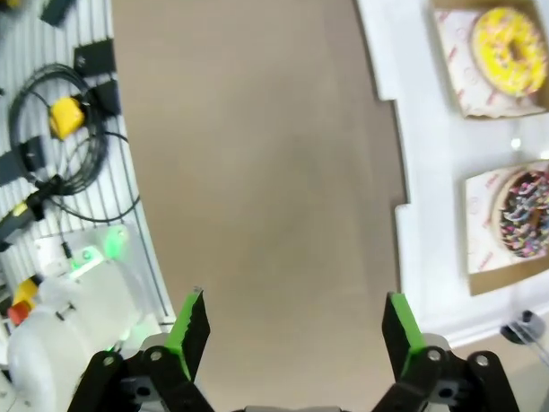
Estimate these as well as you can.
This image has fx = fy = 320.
which is deeper the spot at (183, 384) or the spot at (303, 309) spot at (303, 309)
Between the spot at (521, 389) and the spot at (57, 196), what's closest to the camera? spot at (521, 389)
At what distance from the camera does the spot at (85, 214) appear? Use centimeters. Digits only. 49.5
Guess how far the spot at (342, 349) is from the lens. Use centimeters. Digits only. 35.0
How far is the spot at (172, 196) from where the picture was taken? Use centimeters. Digits only. 32.7
What is the direct line distance between the spot at (521, 389) and the spot at (342, 349)? Use centimeters. Digits only. 34.9
